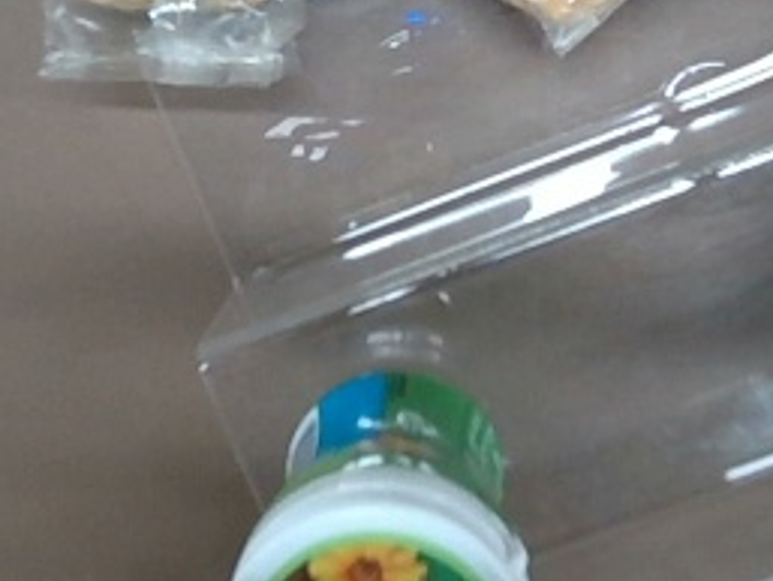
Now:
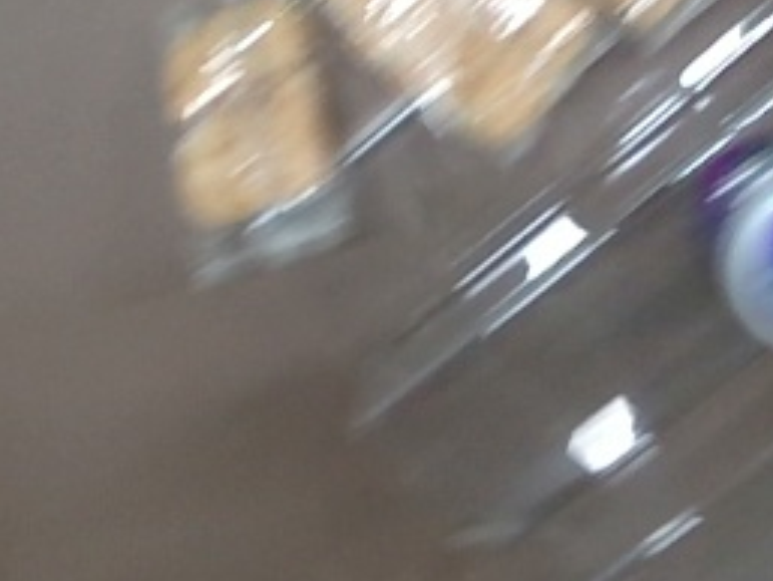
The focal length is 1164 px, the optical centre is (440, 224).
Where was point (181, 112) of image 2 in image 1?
out of view
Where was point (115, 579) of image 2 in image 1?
out of view
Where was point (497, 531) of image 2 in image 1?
hidden
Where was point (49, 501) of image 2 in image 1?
out of view
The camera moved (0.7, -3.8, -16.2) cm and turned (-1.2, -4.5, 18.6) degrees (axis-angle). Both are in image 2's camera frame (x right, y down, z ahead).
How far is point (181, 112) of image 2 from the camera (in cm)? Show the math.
In image 1: out of view, so can't triangulate
Estimated depth ≈ 48.1 cm
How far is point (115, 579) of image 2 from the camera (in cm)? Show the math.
In image 1: out of view, so can't triangulate
Estimated depth ≈ 55.4 cm
